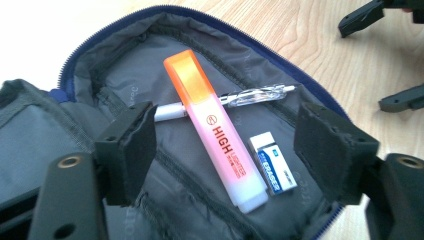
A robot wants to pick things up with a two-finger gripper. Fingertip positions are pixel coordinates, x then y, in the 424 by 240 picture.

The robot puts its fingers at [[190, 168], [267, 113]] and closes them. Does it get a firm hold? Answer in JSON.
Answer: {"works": true}

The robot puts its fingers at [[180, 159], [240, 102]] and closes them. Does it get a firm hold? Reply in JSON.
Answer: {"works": false, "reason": "blocked"}

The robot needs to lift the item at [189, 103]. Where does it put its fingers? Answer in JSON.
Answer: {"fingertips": [[191, 156], [236, 116]]}

